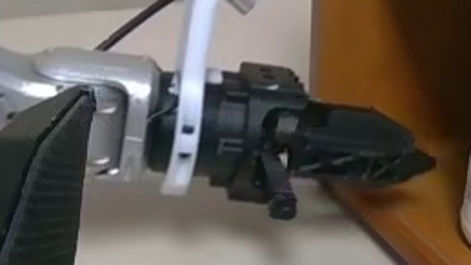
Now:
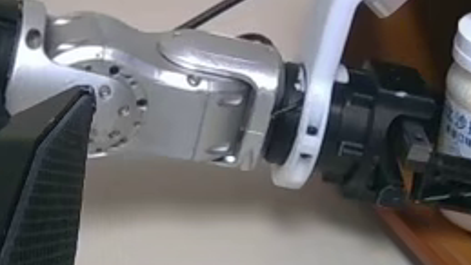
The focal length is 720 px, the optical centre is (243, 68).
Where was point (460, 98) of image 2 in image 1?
moved
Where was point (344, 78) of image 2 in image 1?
moved
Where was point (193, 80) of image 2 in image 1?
moved
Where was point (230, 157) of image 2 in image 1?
moved
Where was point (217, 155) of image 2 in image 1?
moved
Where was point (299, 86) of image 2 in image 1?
moved
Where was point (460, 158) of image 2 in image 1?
moved
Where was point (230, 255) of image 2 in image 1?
out of view
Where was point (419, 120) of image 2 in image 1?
moved
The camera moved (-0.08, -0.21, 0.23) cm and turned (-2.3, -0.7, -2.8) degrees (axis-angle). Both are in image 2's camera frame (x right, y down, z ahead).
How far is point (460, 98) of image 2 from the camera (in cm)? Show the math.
Same point in image 1: it moved, so can't triangulate
Depth by eye ≈ 29.4 cm
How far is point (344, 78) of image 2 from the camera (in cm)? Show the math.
Same point in image 1: it moved, so can't triangulate
Depth by eye ≈ 30.4 cm
